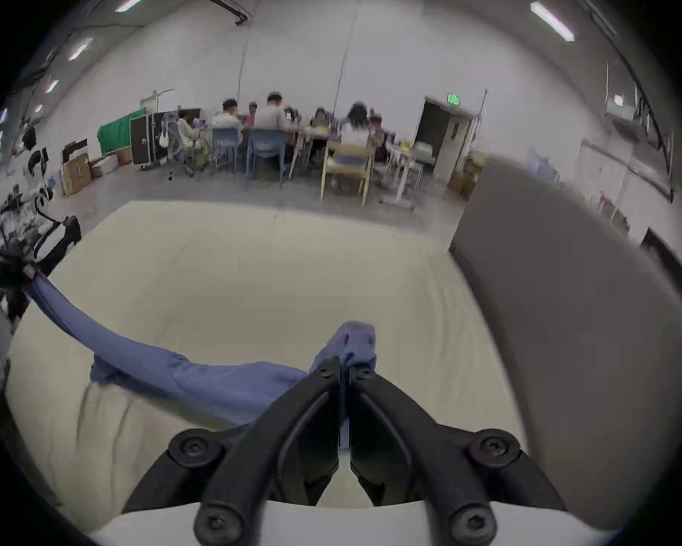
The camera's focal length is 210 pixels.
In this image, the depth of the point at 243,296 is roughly 54 cm.
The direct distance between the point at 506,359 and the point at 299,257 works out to 74 cm.
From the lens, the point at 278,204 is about 221 cm away.
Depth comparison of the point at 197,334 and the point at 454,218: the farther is the point at 454,218.
